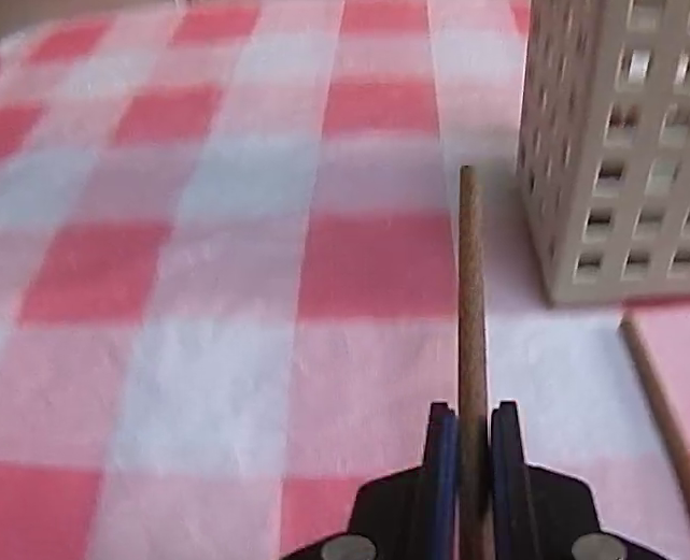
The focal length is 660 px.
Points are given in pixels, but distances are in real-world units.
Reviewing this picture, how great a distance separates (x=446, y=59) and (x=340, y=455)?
25.6 centimetres

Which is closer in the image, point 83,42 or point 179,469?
point 179,469

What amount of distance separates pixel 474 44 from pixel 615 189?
0.750 feet

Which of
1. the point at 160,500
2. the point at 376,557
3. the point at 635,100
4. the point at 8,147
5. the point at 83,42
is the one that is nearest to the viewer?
the point at 376,557

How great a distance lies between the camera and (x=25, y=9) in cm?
45.1

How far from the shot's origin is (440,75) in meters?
0.35

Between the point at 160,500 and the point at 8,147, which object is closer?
the point at 160,500

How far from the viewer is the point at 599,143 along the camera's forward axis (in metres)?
0.17

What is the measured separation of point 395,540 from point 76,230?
0.23 m

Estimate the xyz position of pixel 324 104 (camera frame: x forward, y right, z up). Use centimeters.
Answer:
(33.2, -1.2, 8.9)

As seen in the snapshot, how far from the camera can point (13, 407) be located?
0.21 metres

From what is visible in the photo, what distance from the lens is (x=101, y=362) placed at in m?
0.22

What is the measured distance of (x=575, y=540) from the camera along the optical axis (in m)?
0.08

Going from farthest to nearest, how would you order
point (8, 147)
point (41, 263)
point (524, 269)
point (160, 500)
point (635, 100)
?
point (8, 147), point (41, 263), point (524, 269), point (160, 500), point (635, 100)

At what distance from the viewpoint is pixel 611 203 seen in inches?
7.31

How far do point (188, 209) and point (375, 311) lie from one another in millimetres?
100

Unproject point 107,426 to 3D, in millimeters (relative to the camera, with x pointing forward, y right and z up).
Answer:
(202, -78, -47)

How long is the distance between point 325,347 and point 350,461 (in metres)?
0.04

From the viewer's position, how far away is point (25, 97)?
37.7 cm

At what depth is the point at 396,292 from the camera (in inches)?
9.24

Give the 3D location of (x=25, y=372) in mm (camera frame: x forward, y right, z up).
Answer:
(220, -117, -33)

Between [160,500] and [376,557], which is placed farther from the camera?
[160,500]

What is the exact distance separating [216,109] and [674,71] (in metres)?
0.24
